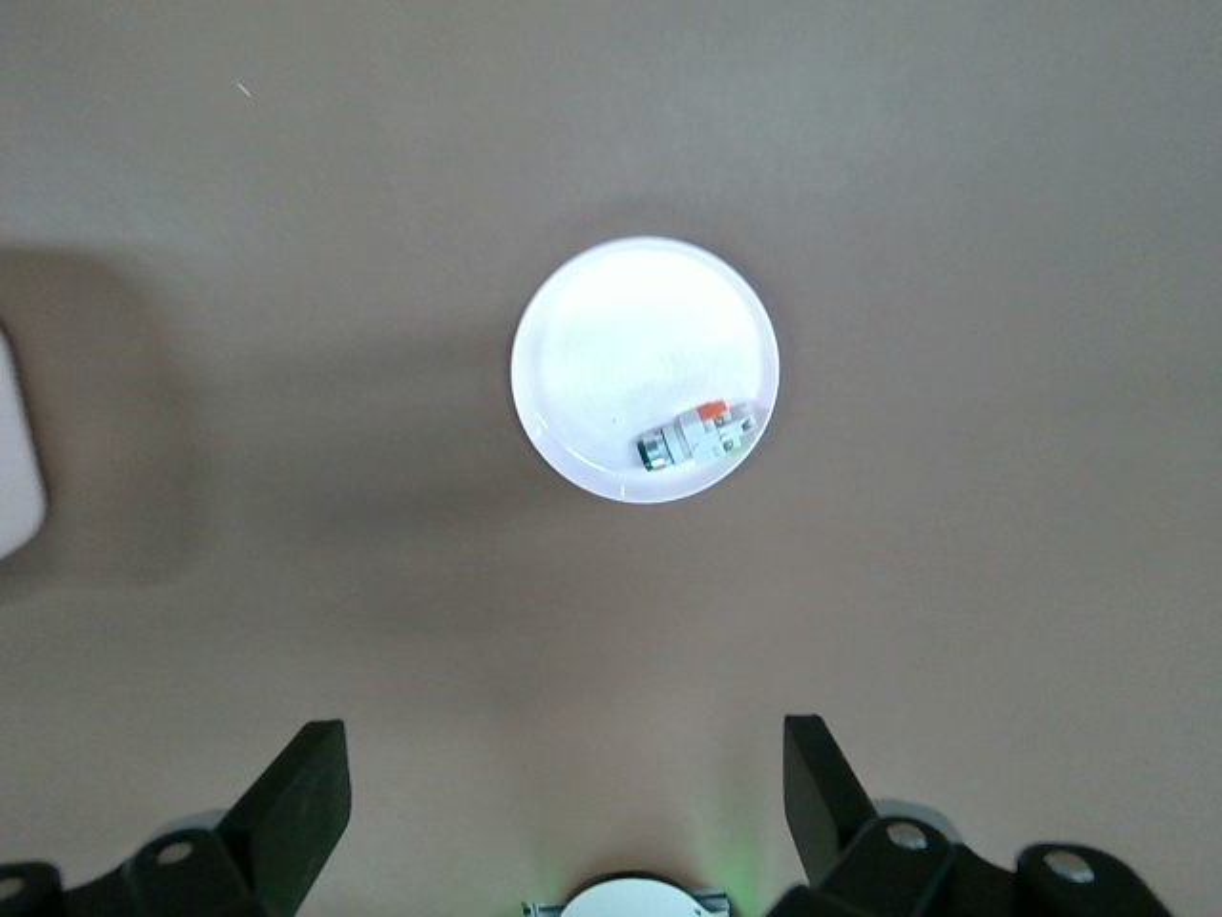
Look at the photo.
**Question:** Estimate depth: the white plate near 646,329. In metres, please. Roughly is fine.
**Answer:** 0.51 m.

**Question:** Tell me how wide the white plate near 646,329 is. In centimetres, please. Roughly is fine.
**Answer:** 19 cm.

